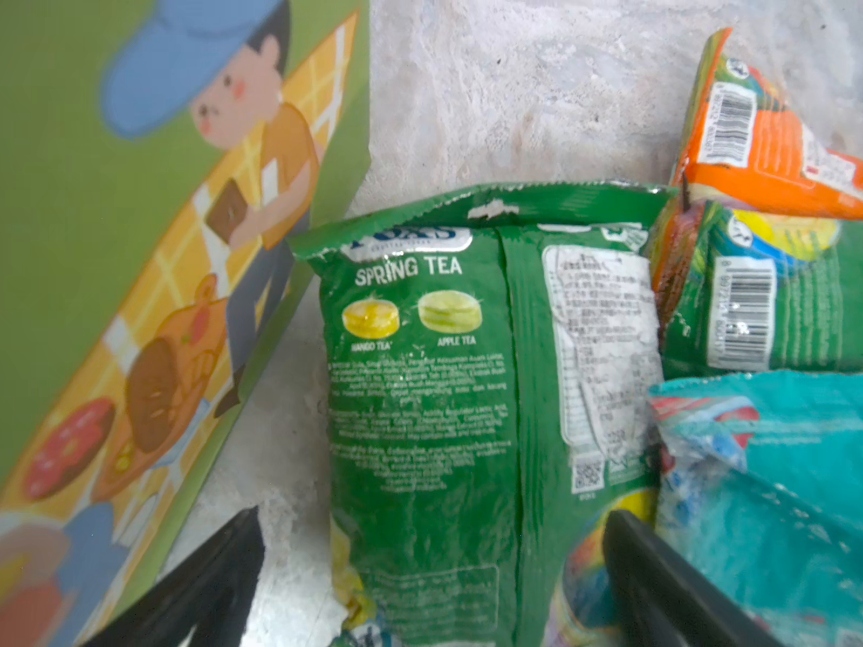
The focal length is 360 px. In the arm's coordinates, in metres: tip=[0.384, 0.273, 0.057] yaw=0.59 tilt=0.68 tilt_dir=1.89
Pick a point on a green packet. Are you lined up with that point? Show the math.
Green packet: at (841, 302)
Going straight down, the gripper lands at: (425, 522)
Error right in the picture ~ 0.143 m
Error up in the picture ~ 0.061 m
Picture right, in the arm's axes = (cos(yaw), sin(yaw)) = (cos(0.59), sin(0.59)) = (0.831, 0.556)
Picture up, in the arm's axes = (-sin(yaw), cos(yaw)) = (-0.556, 0.831)
Move = error right * picture right + error up * picture up = 0.143 * (0.831, 0.556) + 0.061 * (-0.556, 0.831) = (0.085, 0.130) m
New position = tip + move = (0.384, 0.273) + (0.085, 0.130) = (0.469, 0.403) m
Length of the move = sqrt(0.085**2 + 0.130**2) = 0.155 m
Lined up (within 0.02 m)? 0.155 >= 0.02, so no
